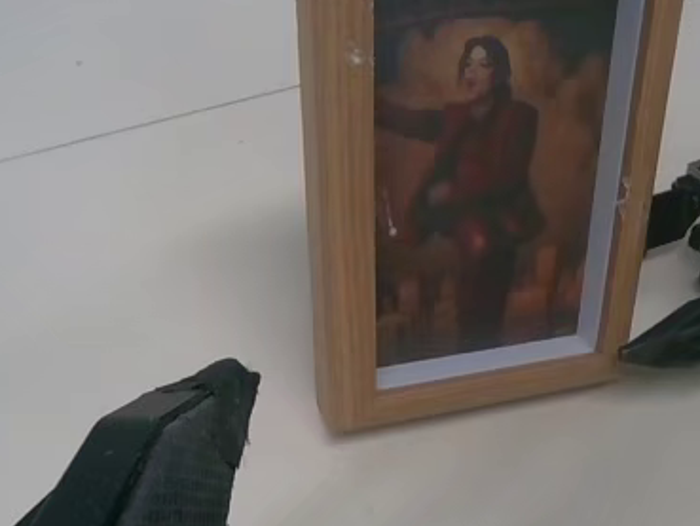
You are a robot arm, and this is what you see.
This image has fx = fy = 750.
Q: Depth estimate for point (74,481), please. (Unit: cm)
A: About 6.9 cm.
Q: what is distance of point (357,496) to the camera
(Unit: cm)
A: It's roughly 22.6 cm from the lens.
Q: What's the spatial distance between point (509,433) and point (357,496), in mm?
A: Around 58 mm, point to point.
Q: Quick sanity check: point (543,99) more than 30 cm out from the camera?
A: No
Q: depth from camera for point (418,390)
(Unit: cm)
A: 24.0 cm or so.
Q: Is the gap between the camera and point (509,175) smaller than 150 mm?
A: No
